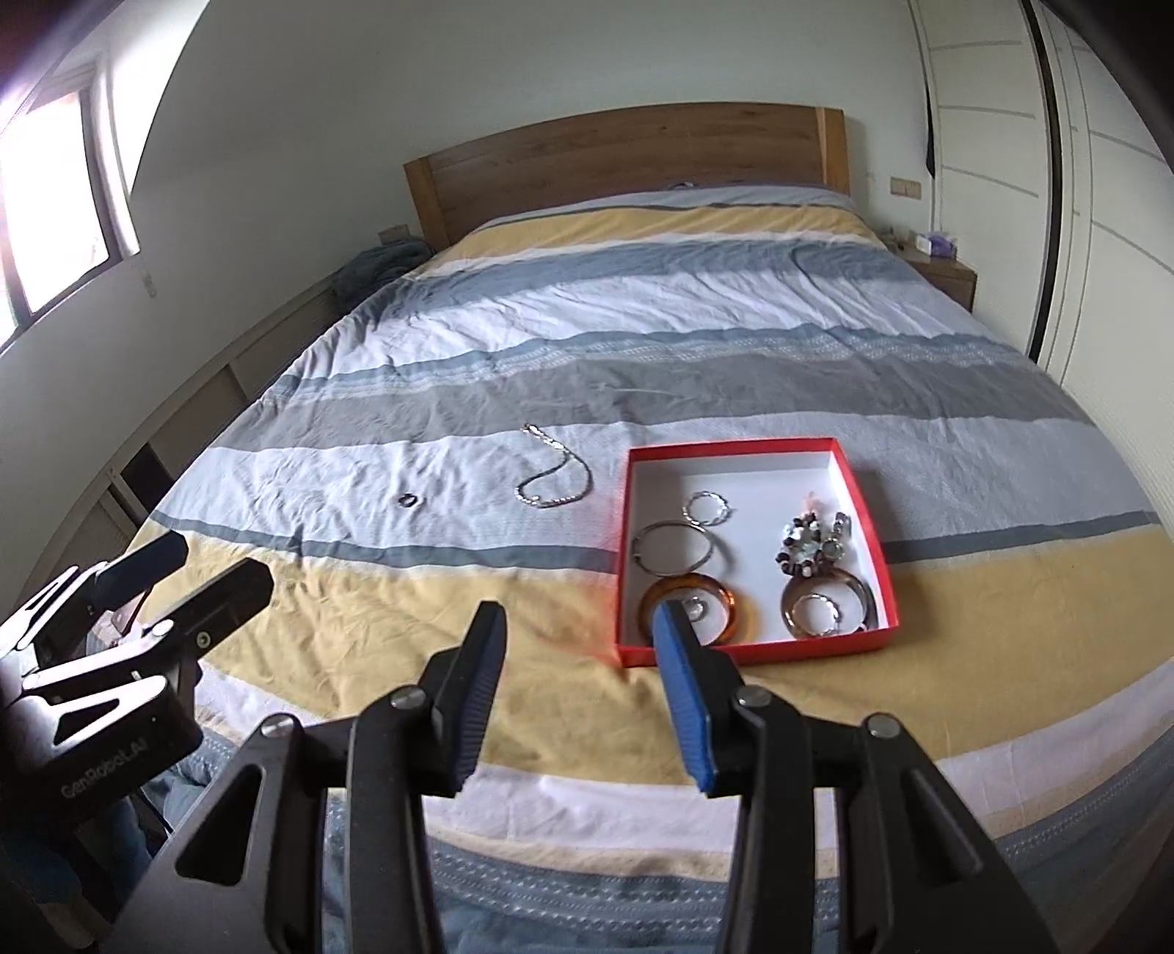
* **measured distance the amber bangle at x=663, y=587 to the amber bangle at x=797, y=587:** 109mm
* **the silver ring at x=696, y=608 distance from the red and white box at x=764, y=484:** 149mm
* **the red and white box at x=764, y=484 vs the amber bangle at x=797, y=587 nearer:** The amber bangle
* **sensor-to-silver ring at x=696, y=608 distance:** 334mm
